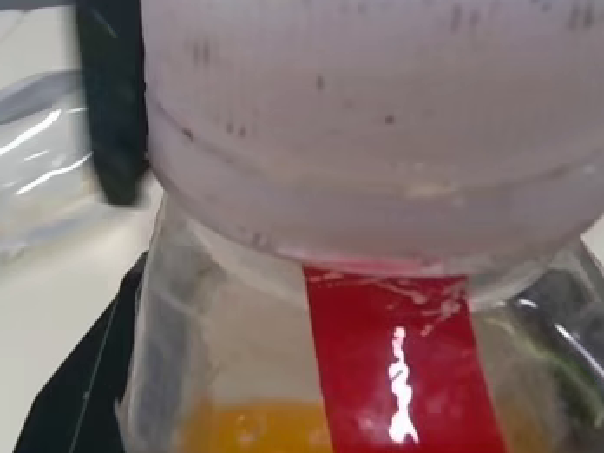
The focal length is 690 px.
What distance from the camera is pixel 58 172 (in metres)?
0.33

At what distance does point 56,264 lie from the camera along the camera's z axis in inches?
11.70

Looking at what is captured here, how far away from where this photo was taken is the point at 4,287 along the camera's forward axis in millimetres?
288

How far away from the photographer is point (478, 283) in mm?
60

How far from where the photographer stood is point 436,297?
0.06 metres

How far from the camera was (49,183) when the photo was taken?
33.4cm

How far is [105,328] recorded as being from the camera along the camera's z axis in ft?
0.23

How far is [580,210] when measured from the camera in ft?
0.20

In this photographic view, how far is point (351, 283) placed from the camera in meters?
0.06
